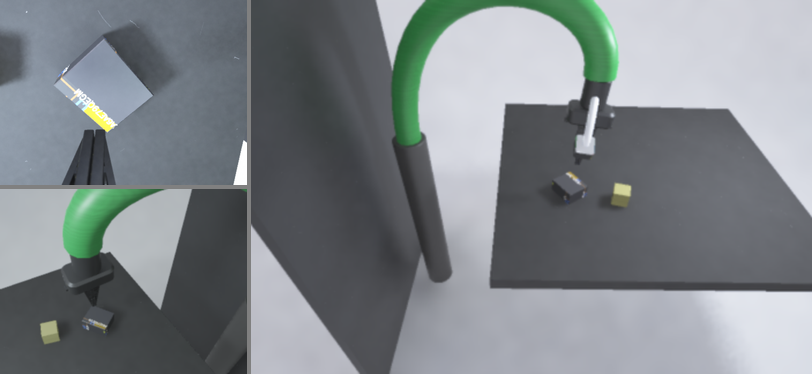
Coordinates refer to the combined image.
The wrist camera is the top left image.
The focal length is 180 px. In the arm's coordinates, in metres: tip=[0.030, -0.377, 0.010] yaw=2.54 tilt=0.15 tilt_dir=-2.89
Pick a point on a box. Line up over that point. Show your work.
Box: at (103, 85)
Going straight down, the gripper lands at: (93, 93)
Error right in the picture: about 0.008 m
Error up in the picture: about 0.006 m
Picture right, in the arm's axes = (cos(yaw), sin(yaw)) = (cos(2.54), sin(2.54)) = (-0.824, 0.566)
Picture up, in the arm's axes = (-sin(yaw), cos(yaw)) = (-0.566, -0.824)
Move = error right * picture right + error up * picture up = 0.008 * (-0.824, 0.566) + 0.006 * (-0.566, -0.824) = (-0.010, 0.000) m
Target = tip + move = (0.030, -0.377) + (-0.010, 0.000) = (0.020, -0.377) m
Length of the move = sqrt((-0.010)^2 + 0.000^2) = 0.010 m
Lined up to begin with (within 0.02 m)? 0.010 < 0.02, so yes
